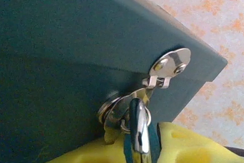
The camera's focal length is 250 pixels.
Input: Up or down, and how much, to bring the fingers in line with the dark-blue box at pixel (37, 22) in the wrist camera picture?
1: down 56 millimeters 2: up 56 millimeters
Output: 2: up 56 millimeters
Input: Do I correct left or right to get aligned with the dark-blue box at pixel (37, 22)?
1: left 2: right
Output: 1: left
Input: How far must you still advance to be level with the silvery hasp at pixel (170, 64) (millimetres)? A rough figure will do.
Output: 7 millimeters
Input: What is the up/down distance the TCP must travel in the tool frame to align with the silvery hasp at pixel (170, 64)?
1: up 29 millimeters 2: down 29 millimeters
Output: 1: up 29 millimeters
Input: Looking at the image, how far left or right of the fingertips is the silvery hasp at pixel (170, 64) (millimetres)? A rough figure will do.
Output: Right 9 millimeters
